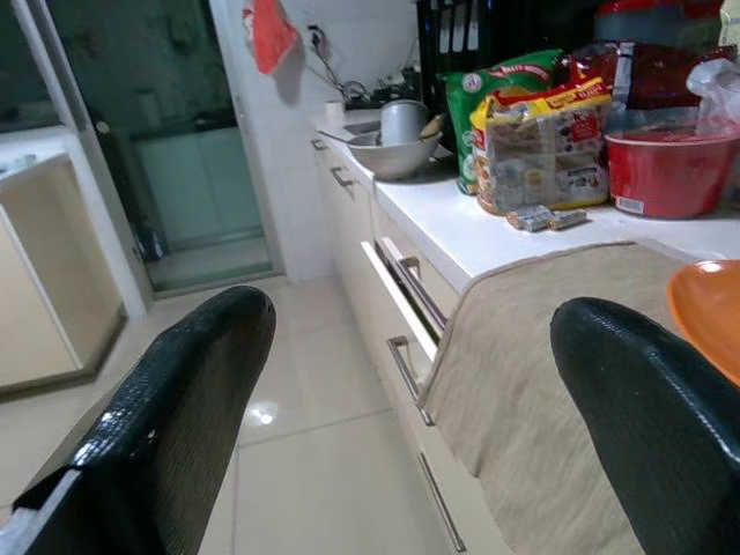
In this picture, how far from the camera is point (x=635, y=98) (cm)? 56.5
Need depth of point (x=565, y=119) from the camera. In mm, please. 522
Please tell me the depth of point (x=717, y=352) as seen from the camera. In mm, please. 279
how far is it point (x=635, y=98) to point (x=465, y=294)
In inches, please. 13.9
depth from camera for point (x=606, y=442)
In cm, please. 8.6
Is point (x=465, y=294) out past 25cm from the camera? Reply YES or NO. YES
